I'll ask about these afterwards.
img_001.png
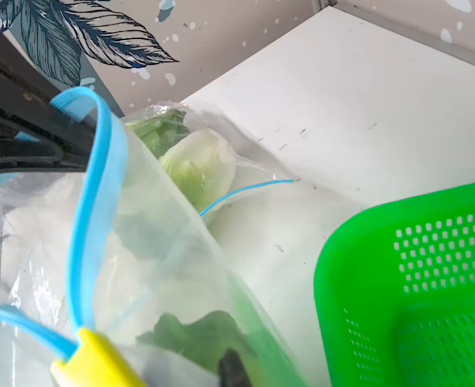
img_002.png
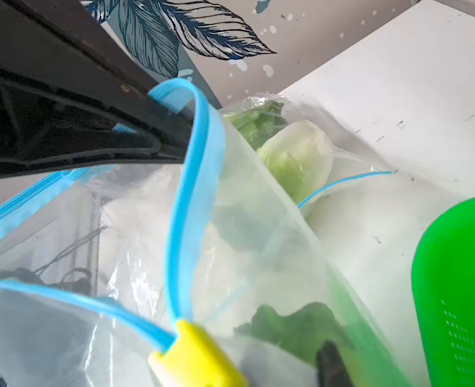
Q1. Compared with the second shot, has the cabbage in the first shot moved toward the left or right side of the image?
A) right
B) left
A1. B) left

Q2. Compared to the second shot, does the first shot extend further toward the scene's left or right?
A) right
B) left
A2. A) right

